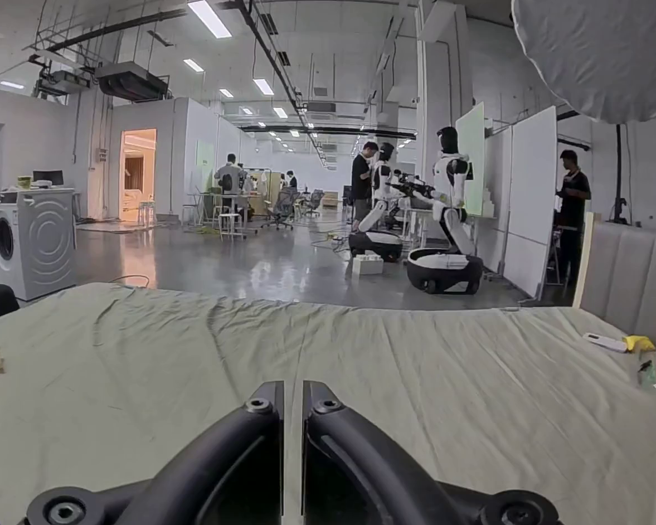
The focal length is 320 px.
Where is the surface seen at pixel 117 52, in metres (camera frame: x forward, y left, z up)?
(5.026, 4.661, 4.781)

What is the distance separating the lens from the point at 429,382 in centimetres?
61.0

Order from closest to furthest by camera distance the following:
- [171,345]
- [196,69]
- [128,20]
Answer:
[171,345] → [128,20] → [196,69]

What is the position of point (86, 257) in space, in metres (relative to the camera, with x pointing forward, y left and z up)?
(3.379, 3.164, 0.034)

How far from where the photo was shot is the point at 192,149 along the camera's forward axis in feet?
20.81

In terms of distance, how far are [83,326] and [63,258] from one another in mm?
1977

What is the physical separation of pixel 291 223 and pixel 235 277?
395.2 centimetres

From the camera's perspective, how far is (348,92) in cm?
753.4

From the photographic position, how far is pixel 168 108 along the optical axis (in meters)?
6.04

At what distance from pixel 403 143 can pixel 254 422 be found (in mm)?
7792

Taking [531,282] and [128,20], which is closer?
[531,282]

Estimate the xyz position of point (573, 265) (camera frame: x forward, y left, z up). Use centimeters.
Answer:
(353.9, -336.5, -8.6)

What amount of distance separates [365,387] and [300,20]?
24.373 feet

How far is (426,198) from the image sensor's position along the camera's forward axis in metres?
2.74

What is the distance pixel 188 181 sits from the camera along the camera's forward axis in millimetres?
6338

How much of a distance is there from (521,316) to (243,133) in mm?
7504

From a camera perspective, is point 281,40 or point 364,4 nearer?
point 364,4

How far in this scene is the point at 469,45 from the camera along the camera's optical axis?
5166mm

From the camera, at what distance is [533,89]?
218.89 inches

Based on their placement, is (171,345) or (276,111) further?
(276,111)

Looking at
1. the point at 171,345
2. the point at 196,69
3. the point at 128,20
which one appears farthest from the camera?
the point at 196,69

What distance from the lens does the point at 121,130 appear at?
6008 millimetres

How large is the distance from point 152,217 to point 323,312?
6658 millimetres
